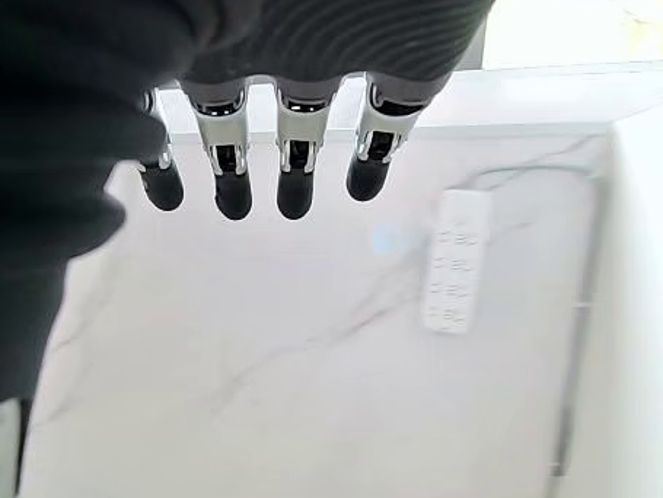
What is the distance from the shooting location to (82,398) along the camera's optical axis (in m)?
0.769

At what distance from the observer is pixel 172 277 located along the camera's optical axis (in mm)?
782

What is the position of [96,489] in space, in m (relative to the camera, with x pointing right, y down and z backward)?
(-0.415, 0.431, -0.752)

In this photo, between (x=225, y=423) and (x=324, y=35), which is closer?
(x=324, y=35)

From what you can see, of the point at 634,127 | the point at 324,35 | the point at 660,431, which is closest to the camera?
the point at 324,35

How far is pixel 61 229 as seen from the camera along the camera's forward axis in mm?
61

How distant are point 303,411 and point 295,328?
0.135 metres

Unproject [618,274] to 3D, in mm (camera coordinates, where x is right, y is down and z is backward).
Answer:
(337, 32, -613)

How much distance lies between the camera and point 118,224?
74mm

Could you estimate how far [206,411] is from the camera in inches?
29.76

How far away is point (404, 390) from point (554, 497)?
22.3 centimetres

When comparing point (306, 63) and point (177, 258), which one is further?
point (177, 258)

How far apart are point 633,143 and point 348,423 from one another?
0.539 meters

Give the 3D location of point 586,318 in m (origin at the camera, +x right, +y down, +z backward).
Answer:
(0.345, 0.097, -0.697)

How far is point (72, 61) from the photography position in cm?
5.1

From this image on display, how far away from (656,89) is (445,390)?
0.464 metres

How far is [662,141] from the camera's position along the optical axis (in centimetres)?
56.0

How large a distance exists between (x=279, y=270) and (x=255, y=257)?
0.047 m

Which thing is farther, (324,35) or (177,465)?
(177,465)

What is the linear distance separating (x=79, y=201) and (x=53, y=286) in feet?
0.050

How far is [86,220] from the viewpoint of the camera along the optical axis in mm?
65

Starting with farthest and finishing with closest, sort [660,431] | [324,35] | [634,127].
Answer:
[634,127] → [660,431] → [324,35]

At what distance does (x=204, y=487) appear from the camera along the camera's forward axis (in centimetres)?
74.2
